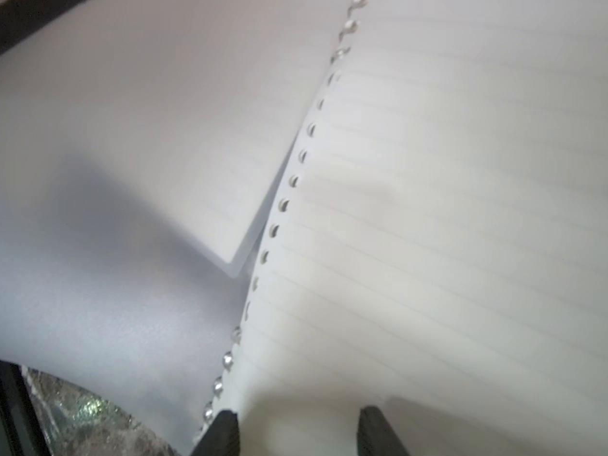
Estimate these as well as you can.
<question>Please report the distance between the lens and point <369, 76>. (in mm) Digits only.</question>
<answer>118</answer>
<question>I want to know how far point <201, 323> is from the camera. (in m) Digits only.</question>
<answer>0.137</answer>
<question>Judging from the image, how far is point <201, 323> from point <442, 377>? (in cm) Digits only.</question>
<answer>9.5</answer>
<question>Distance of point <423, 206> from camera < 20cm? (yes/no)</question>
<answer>yes</answer>
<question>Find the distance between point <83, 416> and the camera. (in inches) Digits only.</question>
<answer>6.5</answer>
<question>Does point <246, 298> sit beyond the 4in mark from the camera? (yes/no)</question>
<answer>yes</answer>
